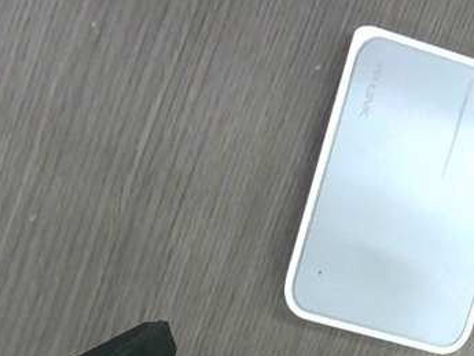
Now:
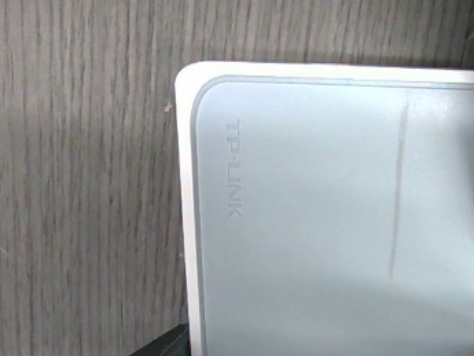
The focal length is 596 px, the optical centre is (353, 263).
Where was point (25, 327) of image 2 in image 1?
[183, 182]
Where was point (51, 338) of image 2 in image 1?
[197, 194]
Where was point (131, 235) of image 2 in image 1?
[271, 138]
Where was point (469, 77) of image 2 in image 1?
out of view
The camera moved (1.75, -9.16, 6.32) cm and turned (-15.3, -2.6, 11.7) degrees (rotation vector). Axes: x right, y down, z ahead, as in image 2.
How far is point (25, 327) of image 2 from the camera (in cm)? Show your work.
Same point in image 1: (183, 182)
Lens distortion: small
With the camera's turn undone = (183, 182) rotated by (15.3, 2.6, -11.7) degrees = (171, 50)
Disparity in y = 50 − 327 = -277 px
Pixels from centre = 50 − 263 = -213 px
Depth = (focal length × move down − pixels from centre × move ahead) ÷ disparity = (596 × (-9.16) − (-213) × 6.32) ÷ (-277) = (-5459.36 − (-1346.16)) ÷ (-277) = -4113.2 ÷ (-277) = 14.8 cm
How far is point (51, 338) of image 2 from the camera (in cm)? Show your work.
Same point in image 1: (197, 194)
Lens distortion: small
With the camera's turn undone = (197, 194) rotated by (15.3, 2.6, -11.7) degrees = (189, 60)
Disparity in y = 60 − 338 = -278 px
Pixels from centre = 60 − 263 = -203 px
Depth = (focal length × move down − pixels from centre × move ahead) ÷ disparity = (596 × (-9.16) − (-203) × 6.32) ÷ (-278) = (-5459.36 − (-1282.96)) ÷ (-278) = -4176.4 ÷ (-278) = 15.0 cm
